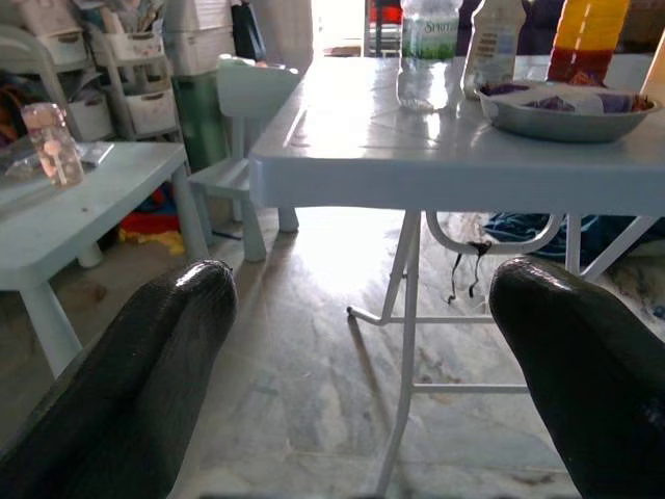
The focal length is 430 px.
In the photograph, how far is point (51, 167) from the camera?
101.1 centimetres

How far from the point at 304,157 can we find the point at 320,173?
0.02 metres

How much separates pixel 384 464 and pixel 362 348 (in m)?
0.37

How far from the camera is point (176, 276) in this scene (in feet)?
0.27

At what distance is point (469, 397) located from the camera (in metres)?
1.04

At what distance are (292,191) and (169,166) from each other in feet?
3.20

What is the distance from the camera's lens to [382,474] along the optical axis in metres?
0.84

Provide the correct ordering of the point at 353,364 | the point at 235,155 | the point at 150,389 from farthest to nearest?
1. the point at 235,155
2. the point at 353,364
3. the point at 150,389

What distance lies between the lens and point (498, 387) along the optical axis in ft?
2.90

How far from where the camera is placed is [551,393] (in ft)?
0.27

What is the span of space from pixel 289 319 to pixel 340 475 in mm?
509

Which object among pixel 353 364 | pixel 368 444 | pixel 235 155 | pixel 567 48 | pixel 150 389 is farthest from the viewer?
pixel 235 155

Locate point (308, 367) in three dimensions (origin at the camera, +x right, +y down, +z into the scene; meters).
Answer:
(-0.076, 0.312, 1.134)

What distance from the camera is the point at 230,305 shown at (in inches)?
3.97

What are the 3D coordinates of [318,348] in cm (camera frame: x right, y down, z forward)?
(-5.0, 27.5, 119.2)

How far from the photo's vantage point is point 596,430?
0.225 ft

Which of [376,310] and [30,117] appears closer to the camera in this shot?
[30,117]

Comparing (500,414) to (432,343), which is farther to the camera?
(432,343)

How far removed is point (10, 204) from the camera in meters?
0.96

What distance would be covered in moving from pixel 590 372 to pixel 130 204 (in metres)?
1.08

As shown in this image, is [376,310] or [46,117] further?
[376,310]

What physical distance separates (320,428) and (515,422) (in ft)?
1.50

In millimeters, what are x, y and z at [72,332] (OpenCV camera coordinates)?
(-538, 164, 853)
